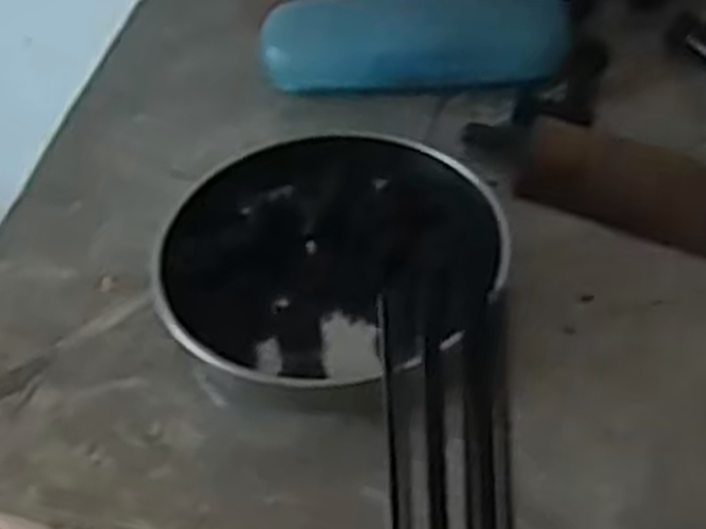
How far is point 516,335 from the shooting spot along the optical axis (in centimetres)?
41.5

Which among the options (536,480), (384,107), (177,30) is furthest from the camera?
(177,30)

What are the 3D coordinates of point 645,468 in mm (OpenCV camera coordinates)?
(106, 74, 371)

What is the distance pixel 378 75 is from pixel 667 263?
17.5 cm

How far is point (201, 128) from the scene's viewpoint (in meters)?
0.52

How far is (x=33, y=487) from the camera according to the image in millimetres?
386

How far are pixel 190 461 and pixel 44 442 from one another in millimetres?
60

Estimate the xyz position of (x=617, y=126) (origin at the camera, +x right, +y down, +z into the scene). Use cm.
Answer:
(12.8, -6.7, 50.4)

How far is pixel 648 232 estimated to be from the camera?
455 millimetres

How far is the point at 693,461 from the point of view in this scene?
1.218 ft

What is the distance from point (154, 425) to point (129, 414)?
0.01 meters

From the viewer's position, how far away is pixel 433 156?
0.46m

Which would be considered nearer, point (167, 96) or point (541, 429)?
point (541, 429)

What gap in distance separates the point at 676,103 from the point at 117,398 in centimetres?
30.4

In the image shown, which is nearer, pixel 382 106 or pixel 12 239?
pixel 12 239

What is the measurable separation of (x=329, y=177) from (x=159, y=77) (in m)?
0.14

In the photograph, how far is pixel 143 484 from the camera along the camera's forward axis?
0.38 metres

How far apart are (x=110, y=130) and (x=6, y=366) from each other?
146mm

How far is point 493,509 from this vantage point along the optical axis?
0.37 meters

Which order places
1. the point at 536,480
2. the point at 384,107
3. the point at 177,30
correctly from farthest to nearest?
the point at 177,30 > the point at 384,107 > the point at 536,480

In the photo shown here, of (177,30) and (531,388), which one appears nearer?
(531,388)

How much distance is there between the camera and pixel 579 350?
411mm

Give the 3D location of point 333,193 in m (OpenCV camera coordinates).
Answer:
(-0.009, -0.031, 0.450)
